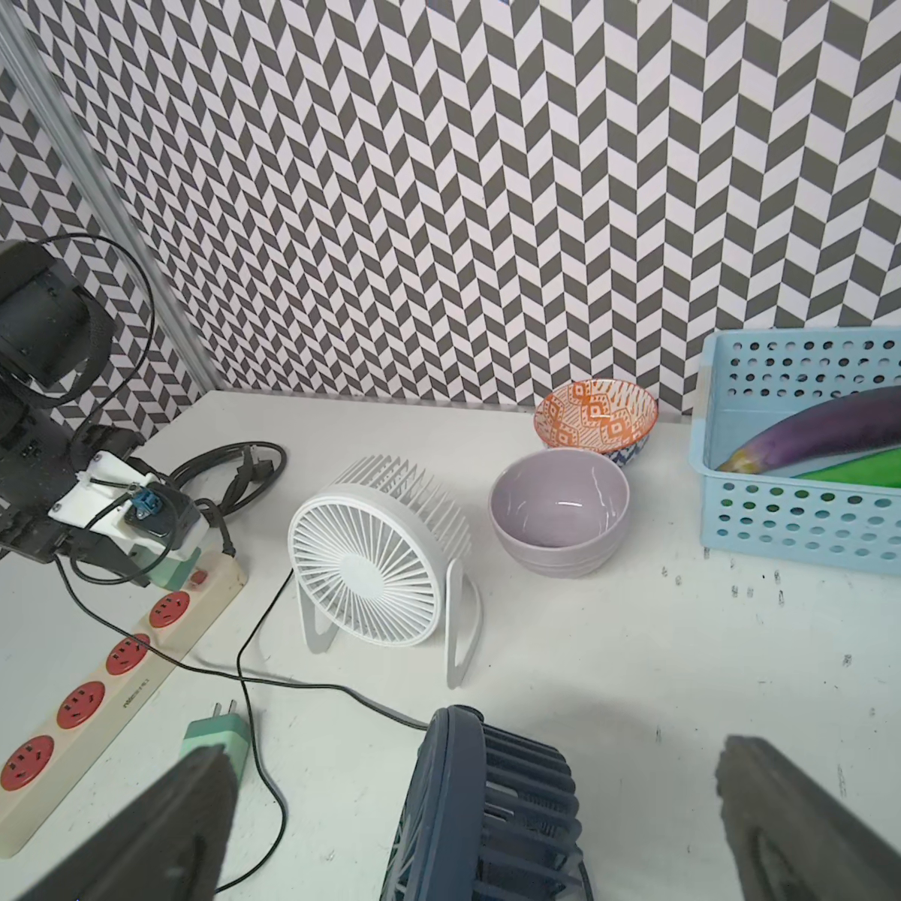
If the arm is centered on the cream power strip @ 93,725 and needs to be centered on the white desk fan @ 372,554, does it move right or left in the camera view?
right
In Hebrew reading order, which of the cream power strip @ 93,725 or the dark blue desk fan @ 491,812 would be read first?
the dark blue desk fan
Suppose a radar at the camera lens pinged once. Would the echo off the dark blue desk fan @ 491,812 arrive after the echo off the white desk fan @ 372,554?
no
With y measured upward from the image's bottom edge, which of the white desk fan @ 372,554 or the dark blue desk fan @ 491,812 comes first when sorting by y ascending?
the dark blue desk fan
